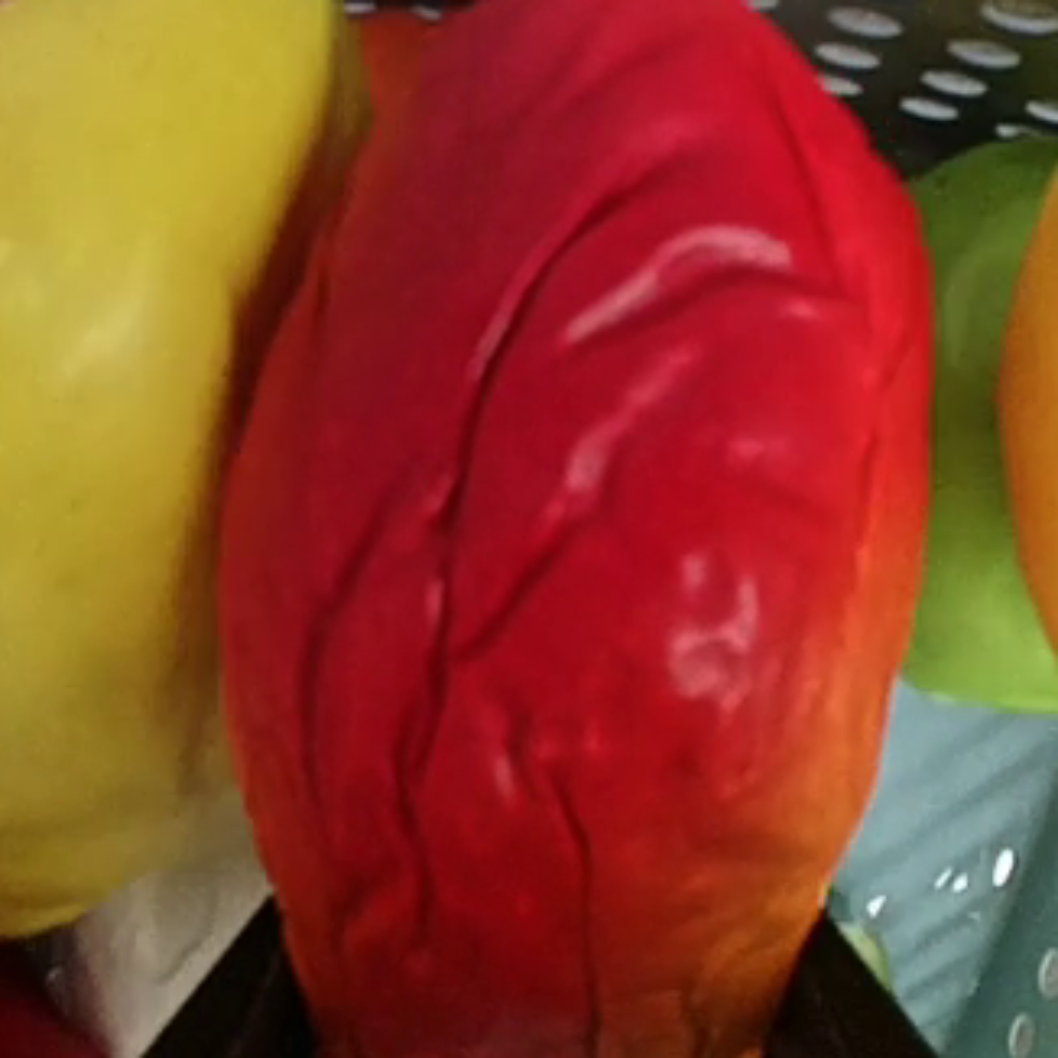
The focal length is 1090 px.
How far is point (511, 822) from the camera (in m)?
0.06
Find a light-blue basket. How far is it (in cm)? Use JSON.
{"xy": [1030, 903], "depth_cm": 16.7}
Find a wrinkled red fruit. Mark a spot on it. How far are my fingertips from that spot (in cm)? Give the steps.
Where the fingertips would meet: at (539, 949), depth ≈ 9.3 cm
Wrinkled red fruit: at (576, 543), depth ≈ 6.0 cm
Forward = object depth − fingertip depth = 6.0 − 9.3 = -3.3 cm
Right of the fingertips ≈ 0.2 cm
Down from the fingertips ≈ -4.4 cm
Straight-line distance = √(forward² + right² + down²) = √((-3.3)² + 0.2² + (-4.4)²) = 5.5 cm
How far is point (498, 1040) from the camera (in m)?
0.06
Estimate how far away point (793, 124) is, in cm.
6.4
